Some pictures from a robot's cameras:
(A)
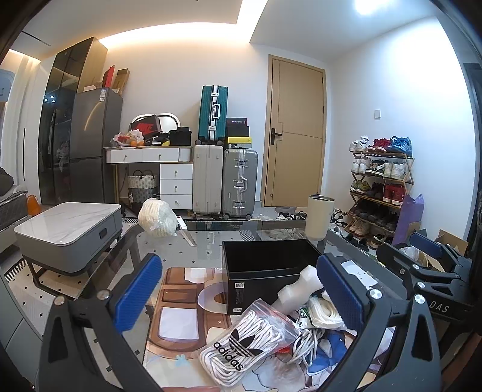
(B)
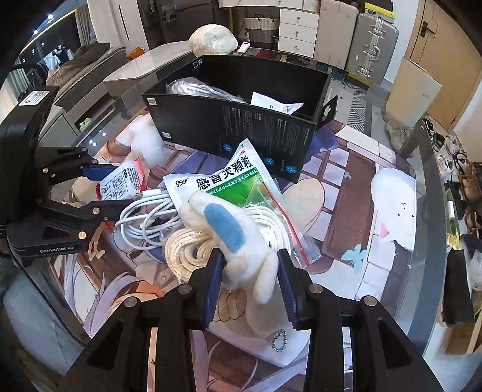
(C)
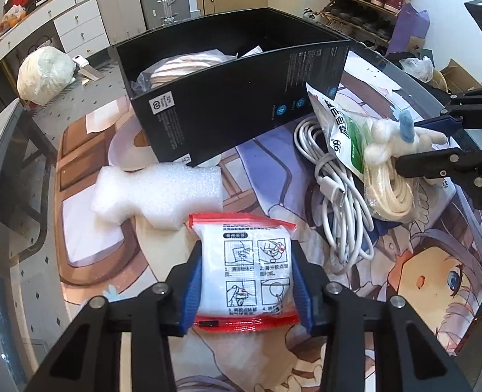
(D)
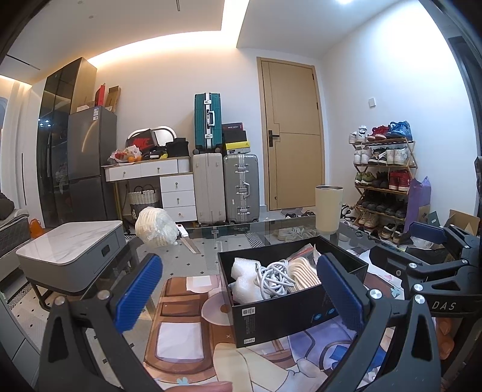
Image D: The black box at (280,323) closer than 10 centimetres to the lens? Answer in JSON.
{"estimate": false}
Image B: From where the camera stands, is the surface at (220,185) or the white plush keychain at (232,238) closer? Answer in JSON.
{"estimate": "white plush keychain at (232,238)"}
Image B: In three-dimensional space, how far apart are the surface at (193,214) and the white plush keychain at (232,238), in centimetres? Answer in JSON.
{"estimate_cm": 3.2}
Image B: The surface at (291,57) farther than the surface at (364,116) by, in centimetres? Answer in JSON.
{"estimate_cm": 36.0}
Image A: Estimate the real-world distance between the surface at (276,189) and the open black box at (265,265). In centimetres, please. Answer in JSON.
{"estimate_cm": 220.7}
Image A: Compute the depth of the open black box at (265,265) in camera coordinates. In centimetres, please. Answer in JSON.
{"estimate_cm": 35.1}
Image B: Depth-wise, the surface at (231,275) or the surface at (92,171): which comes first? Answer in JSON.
{"estimate": "surface at (231,275)"}
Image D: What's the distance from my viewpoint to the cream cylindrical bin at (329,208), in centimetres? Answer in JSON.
{"estimate_cm": 45.5}
